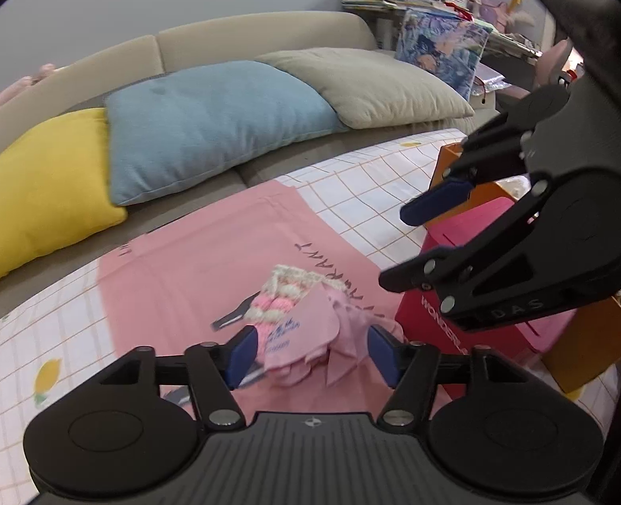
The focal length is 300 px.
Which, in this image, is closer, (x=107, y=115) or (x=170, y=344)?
(x=170, y=344)

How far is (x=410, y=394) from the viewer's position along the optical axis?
67 mm

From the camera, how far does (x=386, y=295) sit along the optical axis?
29.9cm

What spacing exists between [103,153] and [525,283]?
1.771 ft

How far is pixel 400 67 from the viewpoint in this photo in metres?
0.626

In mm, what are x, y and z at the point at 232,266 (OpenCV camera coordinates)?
(-87, 16, 326)

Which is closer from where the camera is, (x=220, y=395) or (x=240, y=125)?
(x=220, y=395)

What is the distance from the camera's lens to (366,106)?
0.501m

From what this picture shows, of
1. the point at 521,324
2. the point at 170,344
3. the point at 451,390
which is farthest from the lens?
the point at 170,344

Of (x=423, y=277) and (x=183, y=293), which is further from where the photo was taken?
(x=183, y=293)

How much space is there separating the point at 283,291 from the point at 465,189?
176 mm

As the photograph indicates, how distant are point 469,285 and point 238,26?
120.0 cm

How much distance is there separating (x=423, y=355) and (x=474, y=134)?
0.141 m

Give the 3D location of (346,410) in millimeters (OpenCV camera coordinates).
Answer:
(29, 130, 219)

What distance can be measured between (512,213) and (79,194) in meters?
0.474

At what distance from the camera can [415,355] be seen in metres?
0.095

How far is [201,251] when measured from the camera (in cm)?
34.0

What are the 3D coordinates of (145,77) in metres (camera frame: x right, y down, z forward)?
(-0.559, -0.596, 0.760)

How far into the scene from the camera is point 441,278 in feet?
0.389

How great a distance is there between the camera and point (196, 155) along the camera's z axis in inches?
15.75

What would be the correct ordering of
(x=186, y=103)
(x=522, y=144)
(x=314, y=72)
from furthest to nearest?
(x=314, y=72)
(x=186, y=103)
(x=522, y=144)

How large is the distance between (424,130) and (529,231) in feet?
2.096

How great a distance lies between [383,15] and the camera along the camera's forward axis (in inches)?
42.44
